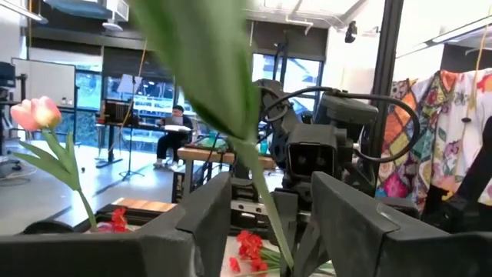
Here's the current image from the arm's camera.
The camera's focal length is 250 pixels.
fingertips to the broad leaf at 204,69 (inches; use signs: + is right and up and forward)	[-0.8, +2.0, -1.6]
